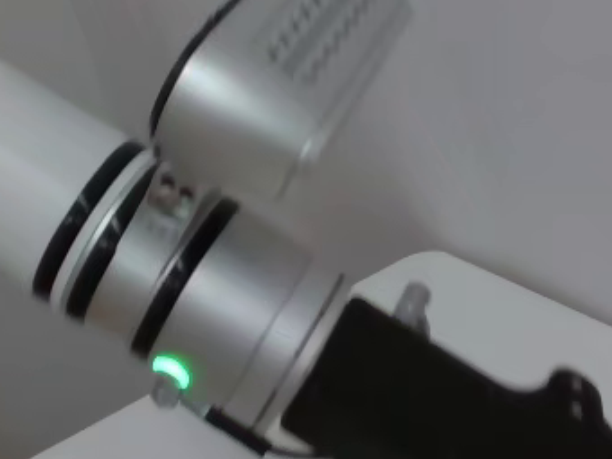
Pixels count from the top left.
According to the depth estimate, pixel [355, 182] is 87.1 centimetres from the camera.
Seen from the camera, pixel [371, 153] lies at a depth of 82.5 centimetres.
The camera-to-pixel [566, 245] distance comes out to 67.2 centimetres.
